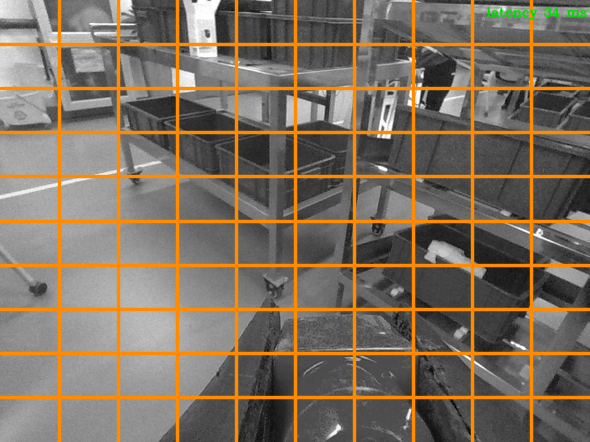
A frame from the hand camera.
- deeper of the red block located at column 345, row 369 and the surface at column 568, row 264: the surface at column 568, row 264
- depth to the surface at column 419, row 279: 47.3 in
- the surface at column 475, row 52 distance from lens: 41.4 in
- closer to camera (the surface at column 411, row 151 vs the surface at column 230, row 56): the surface at column 411, row 151
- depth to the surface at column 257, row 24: 57.3 in
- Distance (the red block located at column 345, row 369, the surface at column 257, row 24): 64.1 in
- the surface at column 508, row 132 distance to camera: 32.7 in
